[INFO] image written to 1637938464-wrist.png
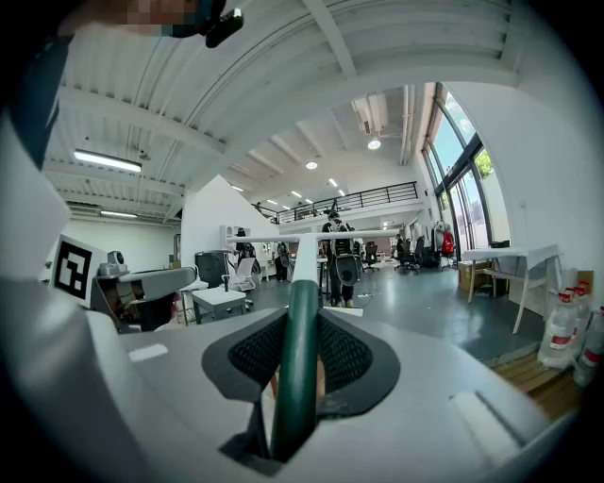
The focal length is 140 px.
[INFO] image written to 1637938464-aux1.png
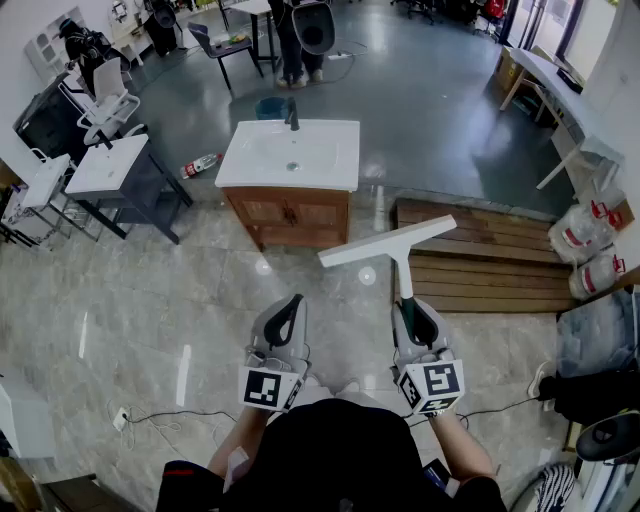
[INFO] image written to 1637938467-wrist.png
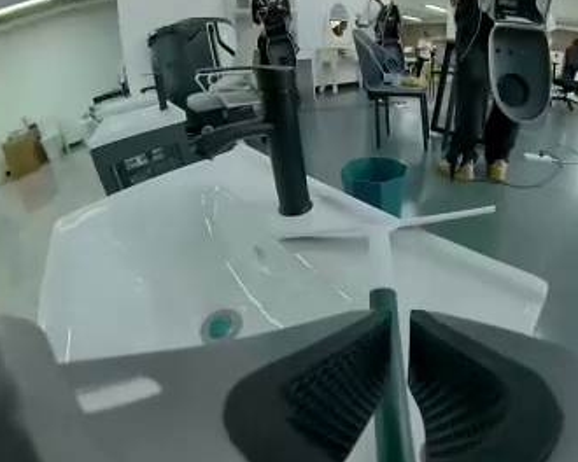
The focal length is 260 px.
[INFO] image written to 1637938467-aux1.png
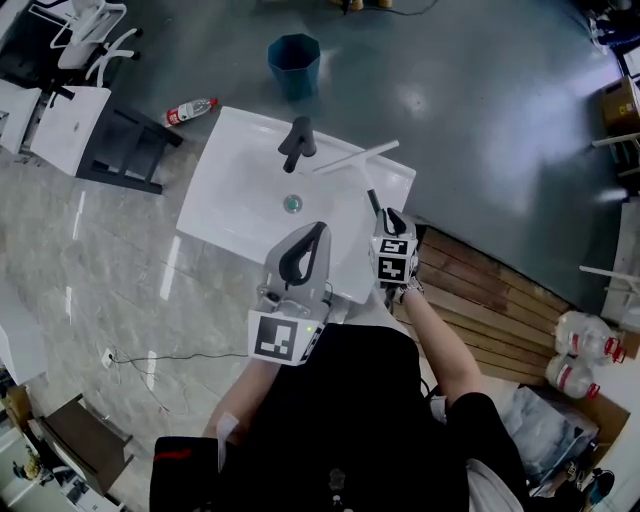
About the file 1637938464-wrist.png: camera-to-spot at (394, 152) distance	5.10 m
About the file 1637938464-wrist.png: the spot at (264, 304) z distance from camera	2.38 m
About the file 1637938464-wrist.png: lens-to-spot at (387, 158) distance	5.36 m
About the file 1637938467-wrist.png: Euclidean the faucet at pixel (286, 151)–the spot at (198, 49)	2.29 m
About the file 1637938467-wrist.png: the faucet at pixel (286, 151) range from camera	0.30 m
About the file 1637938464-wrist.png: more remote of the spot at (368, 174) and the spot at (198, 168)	The spot at (368, 174)
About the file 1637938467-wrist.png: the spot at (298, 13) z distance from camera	3.14 m
